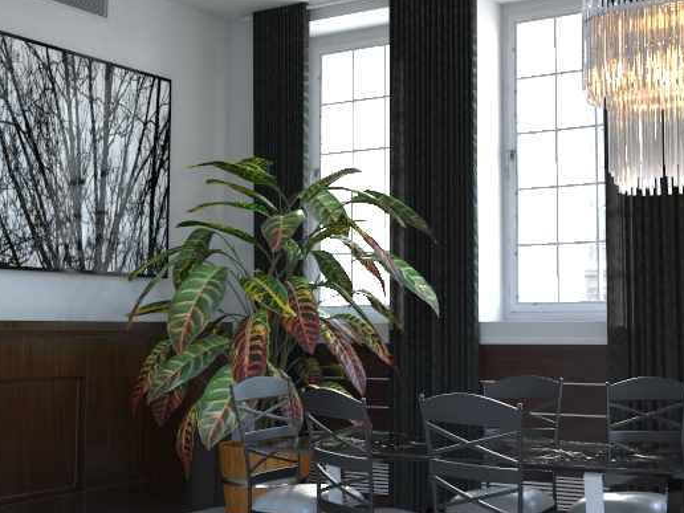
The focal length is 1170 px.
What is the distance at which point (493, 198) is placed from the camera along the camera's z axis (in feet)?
23.4

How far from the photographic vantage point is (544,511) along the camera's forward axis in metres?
5.01

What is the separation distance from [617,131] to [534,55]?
9.44ft

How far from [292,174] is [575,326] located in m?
2.24

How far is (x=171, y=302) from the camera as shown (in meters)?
6.36

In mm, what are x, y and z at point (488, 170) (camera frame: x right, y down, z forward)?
(892, -524, 7089)

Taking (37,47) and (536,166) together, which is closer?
(37,47)

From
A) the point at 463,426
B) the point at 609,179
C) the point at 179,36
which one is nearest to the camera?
the point at 609,179

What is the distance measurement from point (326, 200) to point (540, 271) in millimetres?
1409

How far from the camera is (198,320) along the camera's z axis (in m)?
6.24

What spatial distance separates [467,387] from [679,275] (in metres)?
1.43

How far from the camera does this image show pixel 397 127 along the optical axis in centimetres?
719

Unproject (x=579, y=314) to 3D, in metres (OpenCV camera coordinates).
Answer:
(1.40, 0.34, 6.85)

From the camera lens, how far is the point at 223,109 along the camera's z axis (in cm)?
815

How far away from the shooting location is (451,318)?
6886mm

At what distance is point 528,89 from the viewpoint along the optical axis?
7.16m

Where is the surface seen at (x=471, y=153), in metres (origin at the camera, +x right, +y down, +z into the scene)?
(0.76, -0.61, 6.87)

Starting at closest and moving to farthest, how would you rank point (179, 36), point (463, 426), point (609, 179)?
point (609, 179) → point (463, 426) → point (179, 36)

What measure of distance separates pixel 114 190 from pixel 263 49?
1477 mm

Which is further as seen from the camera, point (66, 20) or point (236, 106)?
point (236, 106)

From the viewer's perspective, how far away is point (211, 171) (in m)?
8.02

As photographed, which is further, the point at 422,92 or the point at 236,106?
the point at 236,106

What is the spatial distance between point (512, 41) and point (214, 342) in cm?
260
